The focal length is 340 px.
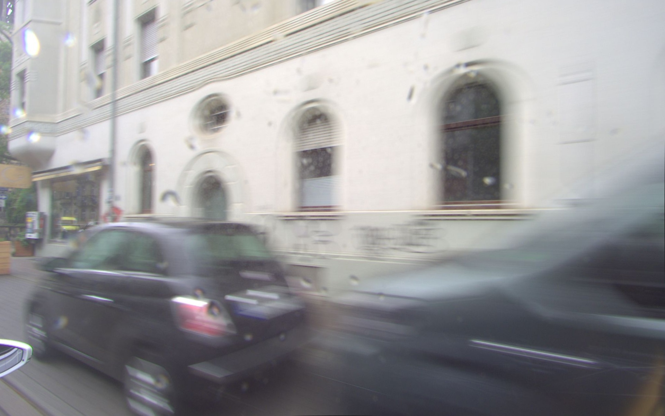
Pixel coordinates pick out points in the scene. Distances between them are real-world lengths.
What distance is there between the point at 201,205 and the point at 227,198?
0.90 m

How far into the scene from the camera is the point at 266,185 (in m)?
7.27

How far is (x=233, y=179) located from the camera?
786 centimetres

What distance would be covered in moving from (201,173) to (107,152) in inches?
198

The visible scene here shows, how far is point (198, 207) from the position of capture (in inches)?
346

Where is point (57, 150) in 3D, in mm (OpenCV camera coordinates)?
(-10922, -2412, 13468)

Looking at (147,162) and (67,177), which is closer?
(147,162)

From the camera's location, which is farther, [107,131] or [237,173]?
[107,131]

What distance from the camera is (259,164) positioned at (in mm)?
7410

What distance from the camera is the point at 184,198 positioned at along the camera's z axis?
881 centimetres

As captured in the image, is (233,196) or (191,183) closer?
(233,196)

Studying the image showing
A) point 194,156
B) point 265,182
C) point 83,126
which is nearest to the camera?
point 265,182

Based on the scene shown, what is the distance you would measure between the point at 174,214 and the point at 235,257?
237 inches

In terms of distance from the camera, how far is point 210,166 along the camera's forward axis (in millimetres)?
8316

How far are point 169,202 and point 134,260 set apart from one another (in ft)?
22.5

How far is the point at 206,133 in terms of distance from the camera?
8732 millimetres

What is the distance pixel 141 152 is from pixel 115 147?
124 centimetres

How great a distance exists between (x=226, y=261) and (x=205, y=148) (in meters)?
5.36

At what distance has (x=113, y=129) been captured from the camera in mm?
10891

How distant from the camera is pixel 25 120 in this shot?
1343 centimetres

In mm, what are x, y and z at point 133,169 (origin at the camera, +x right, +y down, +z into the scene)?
(-6146, -1317, 10459)

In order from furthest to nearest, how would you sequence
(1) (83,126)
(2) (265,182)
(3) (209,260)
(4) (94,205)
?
1. (4) (94,205)
2. (1) (83,126)
3. (2) (265,182)
4. (3) (209,260)

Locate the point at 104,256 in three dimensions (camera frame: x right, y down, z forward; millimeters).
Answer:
(-2433, 425, 3625)
